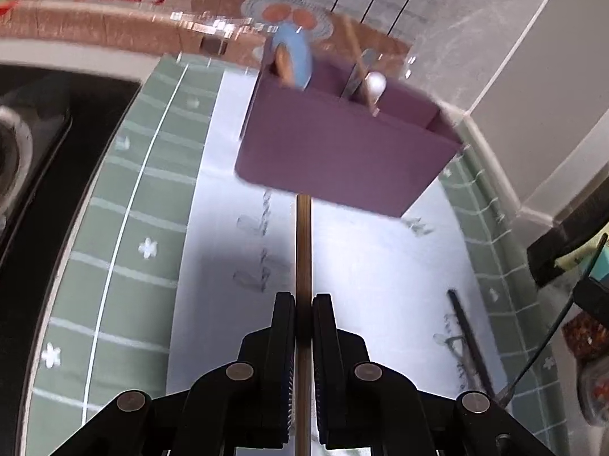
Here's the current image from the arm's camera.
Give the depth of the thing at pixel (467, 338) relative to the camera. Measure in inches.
Maybe 11.4 inches.
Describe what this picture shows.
A black two-fingered gripper holds a thin wooden stick over a counter covered with a green and white cloth, with a purple container of utensils in front of it and part of a stove on the left.
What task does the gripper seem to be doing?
Handling a thin wooden stick or utensil
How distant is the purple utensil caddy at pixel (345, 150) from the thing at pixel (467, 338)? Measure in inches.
Straight line: 8.2 inches.
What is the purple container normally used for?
Holding kitchen utensils
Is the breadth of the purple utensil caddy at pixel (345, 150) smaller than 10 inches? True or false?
True.
